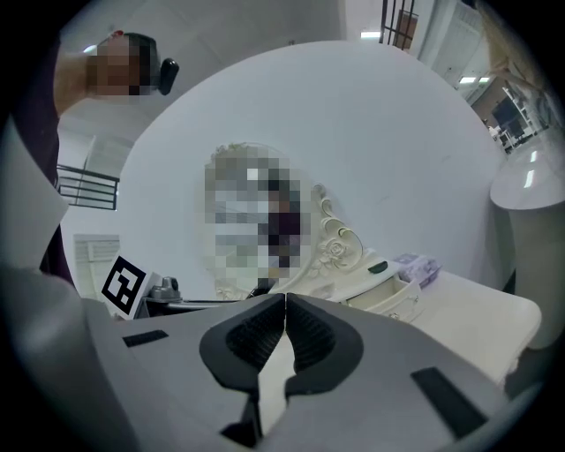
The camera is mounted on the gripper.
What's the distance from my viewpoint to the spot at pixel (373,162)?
The depth is 43.5 centimeters.
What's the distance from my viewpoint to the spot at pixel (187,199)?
The depth is 63.5 centimeters.
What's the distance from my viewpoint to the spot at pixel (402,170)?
The depth is 40.5 centimeters.
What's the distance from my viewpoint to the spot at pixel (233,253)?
The depth is 59.5 centimeters.
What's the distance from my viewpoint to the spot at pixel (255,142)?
The depth is 53.5 centimeters.
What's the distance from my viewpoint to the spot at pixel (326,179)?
The depth is 47.7 centimeters.
